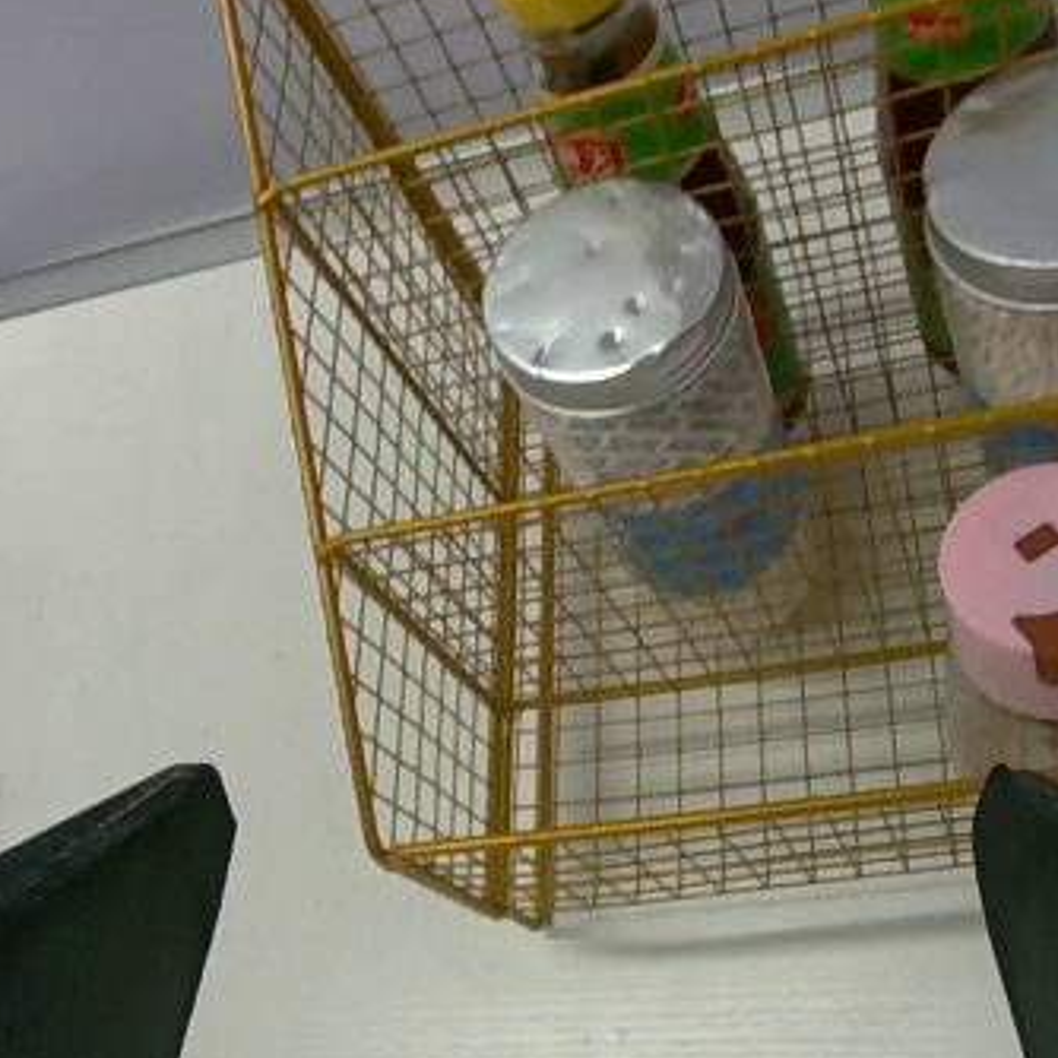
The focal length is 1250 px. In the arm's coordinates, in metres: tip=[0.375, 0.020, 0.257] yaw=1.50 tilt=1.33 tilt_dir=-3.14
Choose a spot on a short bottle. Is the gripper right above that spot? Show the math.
Short bottle: pixel (1053, 597)
Going straight down, the gripper lands at: (873, 1052)
Gap right in the image ~ 0.062 m
Gap up in the image ~ 0.069 m
Image right, in the arm's axes = (cos(yaw), sin(yaw)) = (cos(1.50), sin(1.50)) = (0.071, 0.997)
Image up, in the arm's axes = (-sin(yaw), cos(yaw)) = (-0.997, 0.071)
Move = gap right * image right + gap up * image up = 0.062 * (0.071, 0.997) + 0.069 * (-0.997, 0.071) = (-0.064, 0.067) m
Target = tip + move = (0.375, 0.020) + (-0.064, 0.067) = (0.311, 0.087) m
Length of the move = sqrt((-0.064)**2 + 0.067**2) = 0.093 m
Lined up (within 0.02 m)? 0.093 >= 0.02, so no
